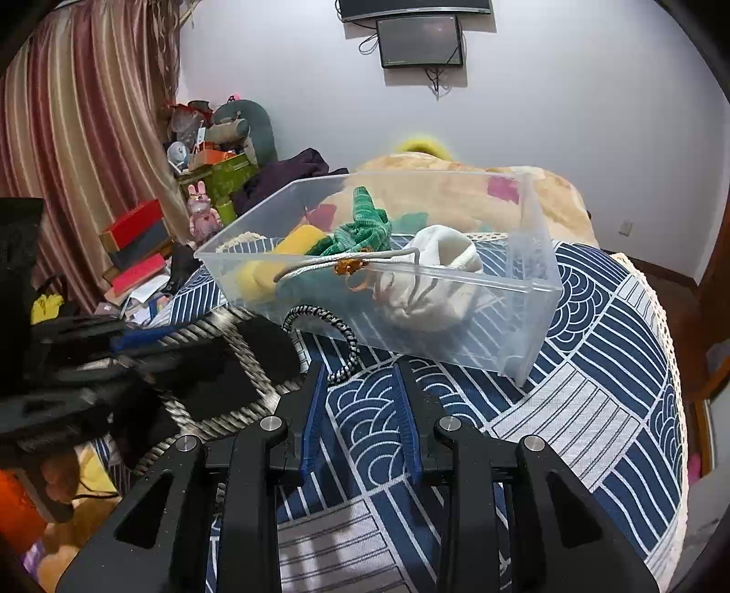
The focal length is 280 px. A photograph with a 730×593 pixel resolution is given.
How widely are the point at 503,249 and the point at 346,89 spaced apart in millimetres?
1455

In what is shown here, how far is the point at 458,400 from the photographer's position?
14.7 cm

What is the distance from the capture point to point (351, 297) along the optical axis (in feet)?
0.523

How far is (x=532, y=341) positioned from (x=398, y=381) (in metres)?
0.073

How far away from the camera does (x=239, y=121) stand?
131.3 centimetres

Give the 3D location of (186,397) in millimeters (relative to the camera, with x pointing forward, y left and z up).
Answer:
(102, 74, -41)

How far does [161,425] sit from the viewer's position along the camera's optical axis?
0.092 m

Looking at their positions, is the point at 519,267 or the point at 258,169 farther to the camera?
the point at 258,169

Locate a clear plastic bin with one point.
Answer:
(533,283)

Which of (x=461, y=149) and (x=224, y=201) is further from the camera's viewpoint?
(x=461, y=149)

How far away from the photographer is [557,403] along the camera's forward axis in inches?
4.93

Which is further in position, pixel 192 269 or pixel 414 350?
pixel 192 269

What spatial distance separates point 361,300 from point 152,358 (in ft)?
0.370

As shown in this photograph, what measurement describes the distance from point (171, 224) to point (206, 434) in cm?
184.2

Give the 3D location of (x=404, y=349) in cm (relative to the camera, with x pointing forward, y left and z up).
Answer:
(17.6, -3.0, -2.9)

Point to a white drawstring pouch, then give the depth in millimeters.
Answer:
(438, 273), 121 millimeters

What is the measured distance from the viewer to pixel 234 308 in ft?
0.430

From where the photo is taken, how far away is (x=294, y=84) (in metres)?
1.232

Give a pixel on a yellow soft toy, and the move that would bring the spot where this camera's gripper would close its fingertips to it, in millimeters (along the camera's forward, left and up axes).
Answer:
(296, 241), offset (82, 47, 84)

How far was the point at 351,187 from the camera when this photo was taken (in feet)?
0.921
